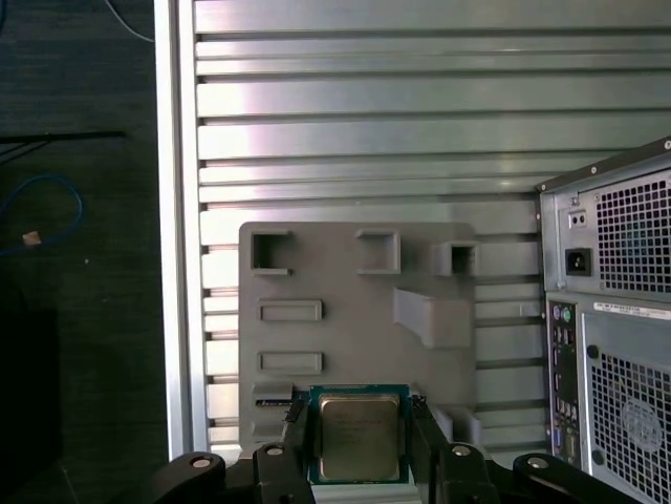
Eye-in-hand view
Q: Estimate how far from the lens the slatted table at (367, 138) is. Report lengths in cm. Digits only.
A: 39.1
Q: I'd like to know which is nearer the camera: the computer case at (619, 316) or the cpu at (359, 444).
A: cpu
Q: distance from camera to the grey tray at (346, 316), in cm? Digits only.
A: 38.0
Q: Need depth of the surface at (260, 421) from the camera. Report lengths in cm. Digits only.
A: 37.4
Q: what depth is the surface at (130, 35) at
Report lengths in cm. Digits only.
A: 122.7
Q: Nearer to camera: the surface at (536, 171), or the surface at (127, 393)?
A: surface at (536, 171)
Q: Which sits closer to the camera, the surface at (180, 480) or the surface at (505, 460), in this frame?
A: surface at (180, 480)
